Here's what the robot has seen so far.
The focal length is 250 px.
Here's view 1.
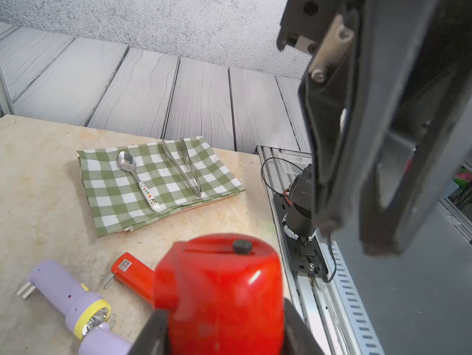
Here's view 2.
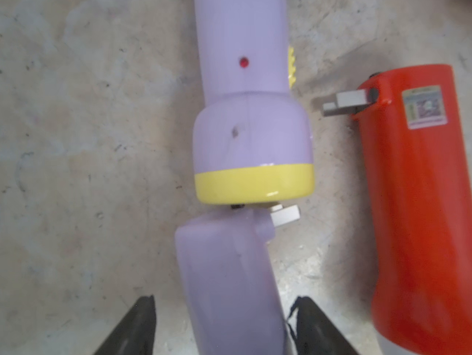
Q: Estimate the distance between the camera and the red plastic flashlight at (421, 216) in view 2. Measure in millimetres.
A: ~93 mm
